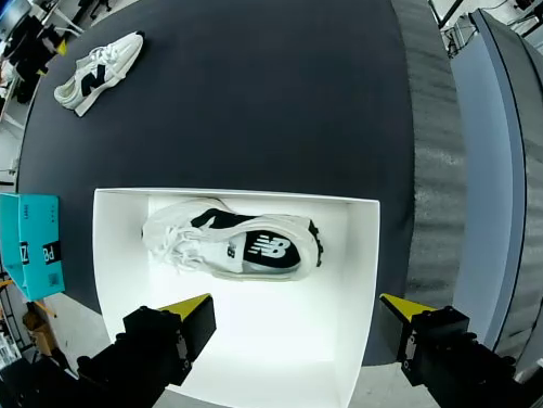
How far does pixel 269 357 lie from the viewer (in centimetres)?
36.1

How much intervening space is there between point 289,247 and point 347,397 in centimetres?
23.6

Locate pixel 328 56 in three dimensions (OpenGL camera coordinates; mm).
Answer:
(100, 279, -359)

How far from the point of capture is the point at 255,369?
33.6 centimetres

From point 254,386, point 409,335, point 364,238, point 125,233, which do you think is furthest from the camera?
point 125,233

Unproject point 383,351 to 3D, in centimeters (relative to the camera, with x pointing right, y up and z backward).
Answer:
(20.9, -28.6, -33.8)

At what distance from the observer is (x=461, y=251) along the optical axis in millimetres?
318

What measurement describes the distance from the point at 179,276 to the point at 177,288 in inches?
1.02

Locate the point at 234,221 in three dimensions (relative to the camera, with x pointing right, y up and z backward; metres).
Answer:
(-0.049, -0.023, -0.300)

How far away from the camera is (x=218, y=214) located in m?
0.32

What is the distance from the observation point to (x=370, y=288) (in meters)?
0.21

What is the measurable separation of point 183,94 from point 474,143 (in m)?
0.59

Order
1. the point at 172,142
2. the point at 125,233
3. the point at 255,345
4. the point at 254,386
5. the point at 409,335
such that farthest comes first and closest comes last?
the point at 172,142 > the point at 255,345 > the point at 125,233 > the point at 254,386 > the point at 409,335

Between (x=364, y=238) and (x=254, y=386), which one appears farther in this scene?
(x=254, y=386)

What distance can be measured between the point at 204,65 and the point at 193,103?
0.09 m

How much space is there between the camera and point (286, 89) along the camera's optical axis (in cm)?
36.8

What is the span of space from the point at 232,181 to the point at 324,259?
19.8cm

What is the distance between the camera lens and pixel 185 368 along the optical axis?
7.1cm

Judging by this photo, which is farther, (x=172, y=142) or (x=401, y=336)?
(x=172, y=142)

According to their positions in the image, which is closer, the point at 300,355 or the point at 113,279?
the point at 113,279

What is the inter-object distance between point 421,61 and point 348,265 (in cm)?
43.8

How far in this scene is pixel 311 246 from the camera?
0.28 metres

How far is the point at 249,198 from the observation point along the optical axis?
0.37 metres
